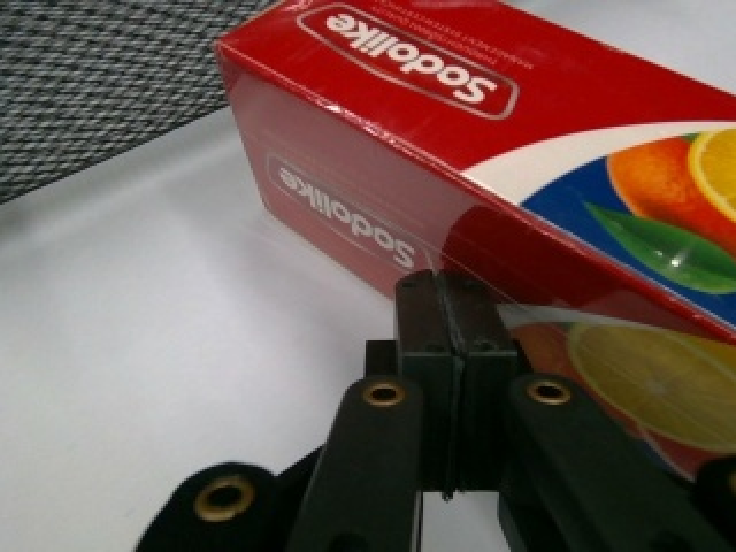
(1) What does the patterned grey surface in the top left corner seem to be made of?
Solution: It looks like woven fabric or carpet.
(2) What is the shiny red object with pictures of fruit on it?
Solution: A box
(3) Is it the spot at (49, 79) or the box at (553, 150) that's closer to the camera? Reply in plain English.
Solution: It's the box.
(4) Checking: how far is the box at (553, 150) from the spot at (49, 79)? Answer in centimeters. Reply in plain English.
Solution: Looks like 12.6 centimetres.
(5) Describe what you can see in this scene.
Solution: A red box printed with white lettering, oranges and a green leaf rests on a smooth white surface. The black jaws of a gripper reach in from the bottom, closed together and close to the side of the box. A textured grey surface shows in the top left corner.
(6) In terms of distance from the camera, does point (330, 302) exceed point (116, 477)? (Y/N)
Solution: Y.
